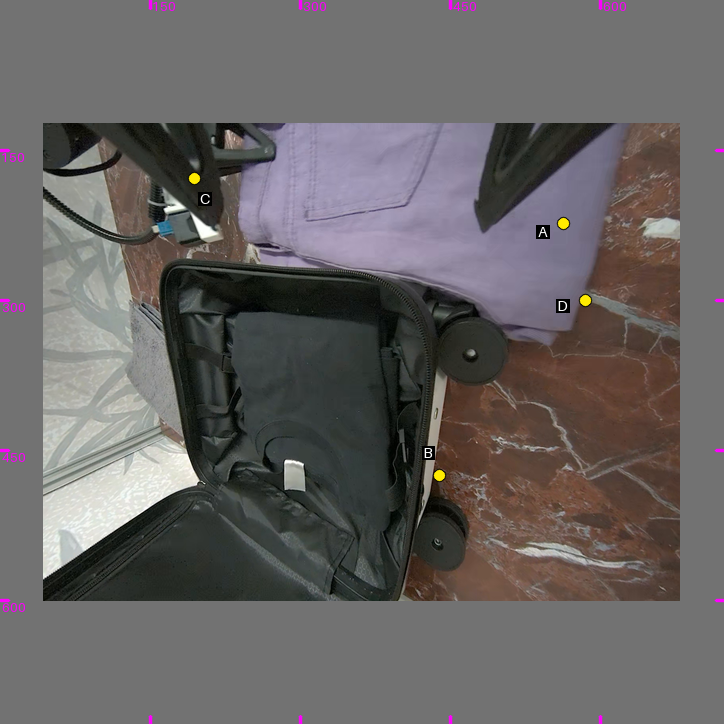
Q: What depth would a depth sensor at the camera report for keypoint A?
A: Approximately 8.0 inches.
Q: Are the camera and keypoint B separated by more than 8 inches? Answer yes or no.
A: yes
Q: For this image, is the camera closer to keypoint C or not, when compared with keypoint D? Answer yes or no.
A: yes
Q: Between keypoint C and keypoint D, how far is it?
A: 10.6 inches or so.
